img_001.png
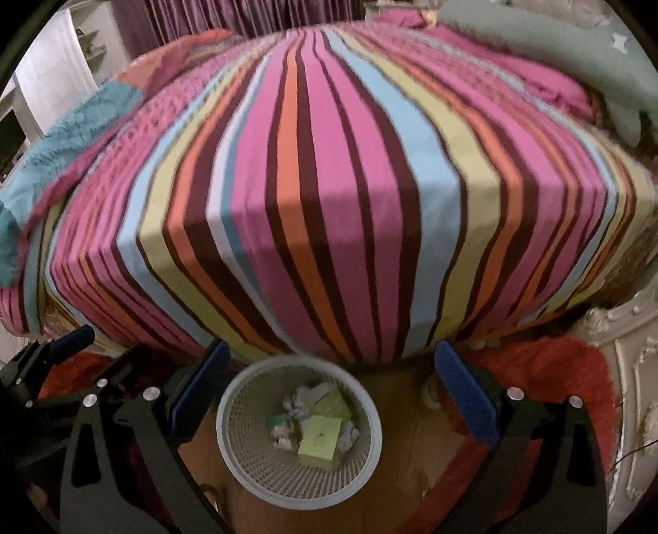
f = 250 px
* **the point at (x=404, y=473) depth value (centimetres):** 40.9
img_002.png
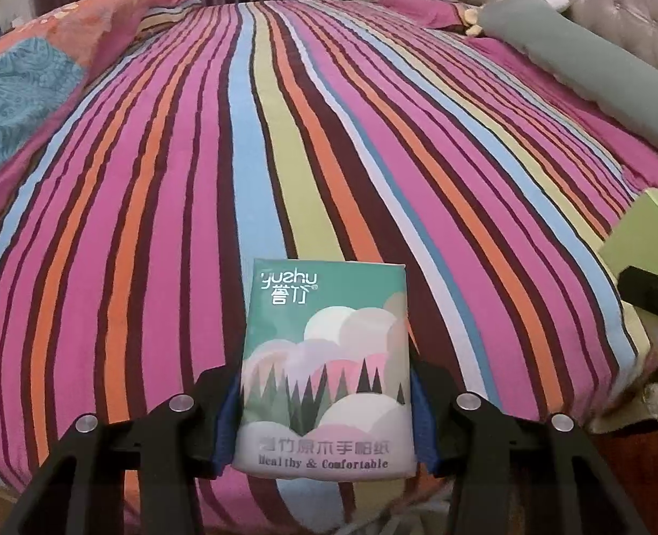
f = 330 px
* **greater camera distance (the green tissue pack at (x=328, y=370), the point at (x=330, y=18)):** point at (x=330, y=18)
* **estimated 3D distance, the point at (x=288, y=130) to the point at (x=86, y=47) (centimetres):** 49.6
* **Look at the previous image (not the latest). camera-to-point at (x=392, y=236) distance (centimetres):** 17.3
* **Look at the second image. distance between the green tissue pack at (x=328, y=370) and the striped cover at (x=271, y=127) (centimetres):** 29.5
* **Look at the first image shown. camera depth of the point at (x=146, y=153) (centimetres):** 24.0
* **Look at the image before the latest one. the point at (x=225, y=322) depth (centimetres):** 25.5
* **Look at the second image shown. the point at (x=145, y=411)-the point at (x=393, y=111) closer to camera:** point at (x=145, y=411)
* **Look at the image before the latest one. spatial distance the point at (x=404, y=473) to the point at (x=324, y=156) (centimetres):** 61.4
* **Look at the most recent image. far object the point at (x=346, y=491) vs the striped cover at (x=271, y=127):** striped cover at (x=271, y=127)
